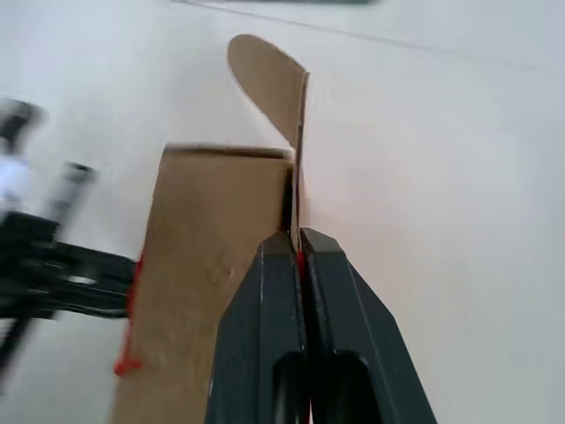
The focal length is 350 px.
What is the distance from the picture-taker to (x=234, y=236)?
11.3 cm

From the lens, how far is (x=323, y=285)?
66 millimetres

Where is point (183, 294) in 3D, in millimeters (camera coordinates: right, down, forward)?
(-30, 26, 111)

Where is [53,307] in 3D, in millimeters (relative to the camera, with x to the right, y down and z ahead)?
(-111, 48, 170)

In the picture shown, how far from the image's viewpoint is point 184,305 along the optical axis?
0.362 feet

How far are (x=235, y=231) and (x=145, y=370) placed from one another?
5.2 centimetres

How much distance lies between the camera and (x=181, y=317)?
0.11 metres

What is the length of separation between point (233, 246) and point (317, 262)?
4.7 centimetres

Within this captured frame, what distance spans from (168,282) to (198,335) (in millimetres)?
20

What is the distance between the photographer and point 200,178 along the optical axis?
4.80 inches

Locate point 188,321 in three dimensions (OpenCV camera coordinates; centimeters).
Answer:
(-2.8, 3.4, 10.9)

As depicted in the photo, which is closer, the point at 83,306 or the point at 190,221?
the point at 190,221

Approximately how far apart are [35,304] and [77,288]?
19 millimetres

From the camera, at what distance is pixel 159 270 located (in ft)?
0.38

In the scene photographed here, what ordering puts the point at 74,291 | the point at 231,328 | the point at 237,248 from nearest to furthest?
the point at 231,328 → the point at 237,248 → the point at 74,291

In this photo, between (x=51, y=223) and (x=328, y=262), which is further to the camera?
(x=51, y=223)

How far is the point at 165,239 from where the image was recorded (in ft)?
0.39

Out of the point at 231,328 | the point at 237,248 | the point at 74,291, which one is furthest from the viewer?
the point at 74,291

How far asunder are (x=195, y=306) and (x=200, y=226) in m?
0.03

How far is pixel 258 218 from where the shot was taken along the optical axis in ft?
0.37

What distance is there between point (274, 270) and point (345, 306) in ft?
0.05

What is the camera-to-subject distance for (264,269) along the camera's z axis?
7.0 centimetres
